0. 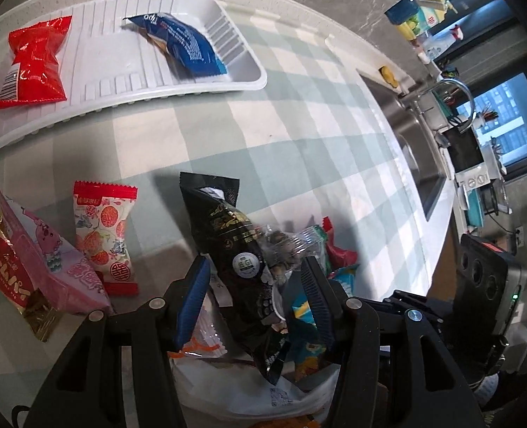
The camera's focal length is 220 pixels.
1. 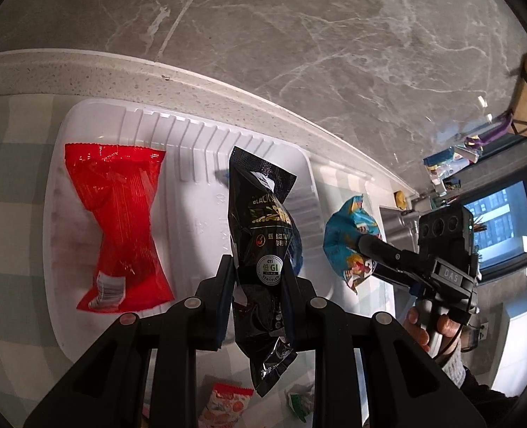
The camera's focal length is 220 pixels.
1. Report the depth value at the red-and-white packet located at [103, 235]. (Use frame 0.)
The camera is 109 mm from the red-and-white packet located at [103, 235].
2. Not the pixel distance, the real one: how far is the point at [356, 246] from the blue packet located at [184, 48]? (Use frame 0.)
Just about 283 mm.
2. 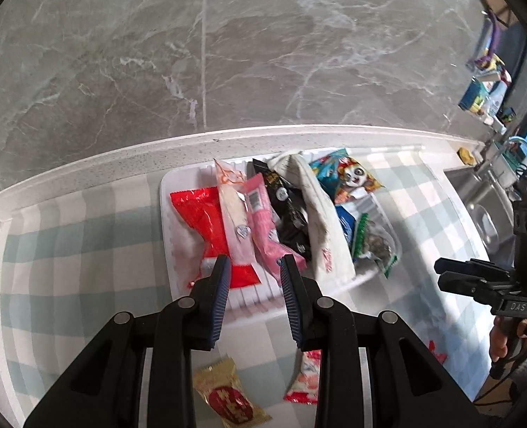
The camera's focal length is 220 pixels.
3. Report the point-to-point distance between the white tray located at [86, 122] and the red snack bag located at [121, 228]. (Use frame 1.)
Roughly 101 mm.
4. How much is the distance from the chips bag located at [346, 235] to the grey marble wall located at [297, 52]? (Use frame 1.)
Roughly 168 mm.
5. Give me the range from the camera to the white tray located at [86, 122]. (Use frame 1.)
About 116 mm.
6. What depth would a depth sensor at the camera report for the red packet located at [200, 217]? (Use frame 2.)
The camera is 205 mm from the red packet located at [200, 217].
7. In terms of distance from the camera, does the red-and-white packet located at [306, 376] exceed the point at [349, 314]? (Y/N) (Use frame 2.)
Y
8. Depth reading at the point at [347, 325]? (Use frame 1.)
Roughly 67 mm from the viewpoint.
